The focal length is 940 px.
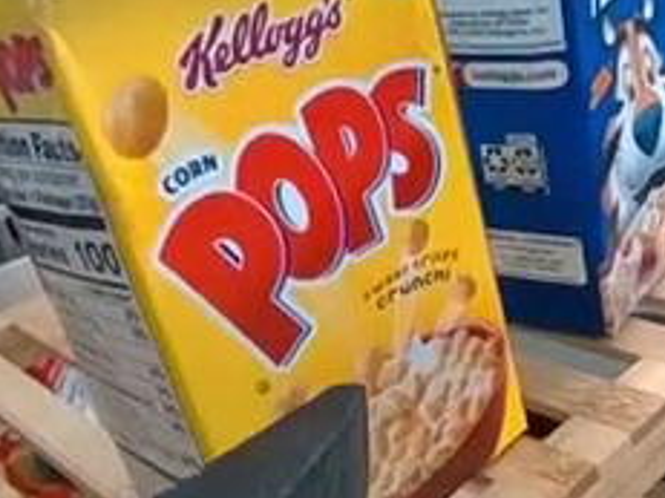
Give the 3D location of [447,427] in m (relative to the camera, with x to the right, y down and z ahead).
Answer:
(0.025, 0.037, 0.195)

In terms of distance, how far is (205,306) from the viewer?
156 mm

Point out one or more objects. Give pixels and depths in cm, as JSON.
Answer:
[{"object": "yellow box", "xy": [237, 205], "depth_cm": 15.7}, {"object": "blue box", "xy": [554, 30], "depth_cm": 20.3}]

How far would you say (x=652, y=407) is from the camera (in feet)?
0.68

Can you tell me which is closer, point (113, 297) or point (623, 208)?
point (113, 297)

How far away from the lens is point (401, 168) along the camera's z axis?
17.7 cm

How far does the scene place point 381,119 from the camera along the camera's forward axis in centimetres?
17.3

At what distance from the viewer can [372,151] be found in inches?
6.78

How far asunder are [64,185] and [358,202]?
5.0 cm

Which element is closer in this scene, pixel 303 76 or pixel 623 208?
pixel 303 76

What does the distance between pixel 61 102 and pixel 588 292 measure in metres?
0.14

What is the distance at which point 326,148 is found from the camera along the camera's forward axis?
0.17m

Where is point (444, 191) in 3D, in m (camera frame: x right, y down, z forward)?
(0.023, -0.011, 0.184)

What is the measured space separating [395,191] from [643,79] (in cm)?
9.2

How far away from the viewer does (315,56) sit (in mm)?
163

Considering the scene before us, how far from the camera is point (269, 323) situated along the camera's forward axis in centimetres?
16.3

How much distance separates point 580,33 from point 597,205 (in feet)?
0.14
